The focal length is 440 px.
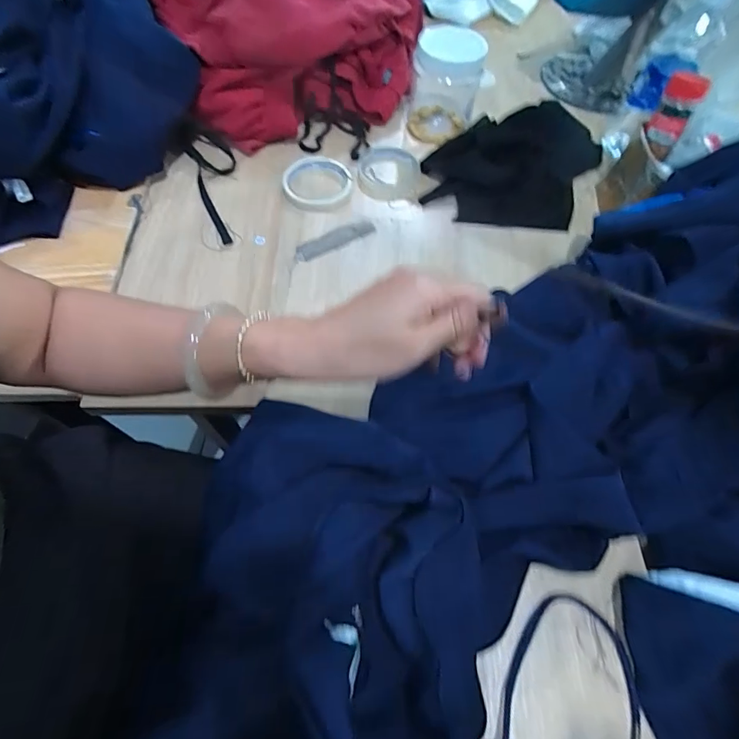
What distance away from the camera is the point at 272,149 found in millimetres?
611

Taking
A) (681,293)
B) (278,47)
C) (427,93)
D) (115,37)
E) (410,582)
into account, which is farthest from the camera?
(427,93)

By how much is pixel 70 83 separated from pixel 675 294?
0.68m

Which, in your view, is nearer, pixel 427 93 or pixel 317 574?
pixel 317 574

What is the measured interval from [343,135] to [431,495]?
56.1 centimetres

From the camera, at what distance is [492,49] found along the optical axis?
77.5 centimetres

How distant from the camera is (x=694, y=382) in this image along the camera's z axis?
354 mm

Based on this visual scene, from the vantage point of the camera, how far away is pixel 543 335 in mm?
404

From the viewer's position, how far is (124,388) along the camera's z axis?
12.71 inches

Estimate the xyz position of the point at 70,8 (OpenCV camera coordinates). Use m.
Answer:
(-0.384, -0.464, 0.507)

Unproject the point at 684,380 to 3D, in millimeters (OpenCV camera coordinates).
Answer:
(248, 6, 358)

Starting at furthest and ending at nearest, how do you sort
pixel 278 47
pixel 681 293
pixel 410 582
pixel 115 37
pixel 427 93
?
pixel 427 93 → pixel 278 47 → pixel 115 37 → pixel 681 293 → pixel 410 582

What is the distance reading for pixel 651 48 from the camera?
61.2 cm

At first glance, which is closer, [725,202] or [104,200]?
[725,202]

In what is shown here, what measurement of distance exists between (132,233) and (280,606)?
1.534 ft

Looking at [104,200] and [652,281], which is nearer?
[652,281]

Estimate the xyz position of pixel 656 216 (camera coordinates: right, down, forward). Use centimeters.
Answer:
(27.8, -15.1, 42.4)

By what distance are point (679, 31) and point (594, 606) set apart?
64.8 centimetres

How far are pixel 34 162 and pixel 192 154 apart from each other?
0.629 ft

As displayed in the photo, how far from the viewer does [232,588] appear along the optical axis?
329 millimetres

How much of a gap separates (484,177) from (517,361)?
324 mm

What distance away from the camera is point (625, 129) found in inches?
24.63

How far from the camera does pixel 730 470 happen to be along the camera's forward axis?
0.33m
